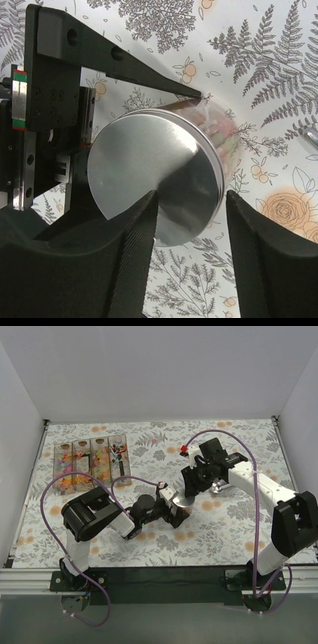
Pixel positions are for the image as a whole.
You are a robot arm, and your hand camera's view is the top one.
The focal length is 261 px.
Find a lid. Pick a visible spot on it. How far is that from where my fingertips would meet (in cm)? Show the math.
Where the fingertips would meet: pixel (191, 195), depth: about 14.9 cm
Lid: pixel (147, 178), depth: about 15.2 cm
Forward = object depth - fingertip depth = 15.2 - 14.9 = 0.3 cm
Right of the fingertips: about -2.6 cm
Down from the fingertips: about -0.9 cm
Distance = sqrt(forward^2 + right^2 + down^2) = sqrt(0.3^2 + (-2.6)^2 + (-0.9)^2) = 2.8 cm
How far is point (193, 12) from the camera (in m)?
0.21
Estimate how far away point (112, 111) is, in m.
0.26
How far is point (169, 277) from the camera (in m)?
0.30
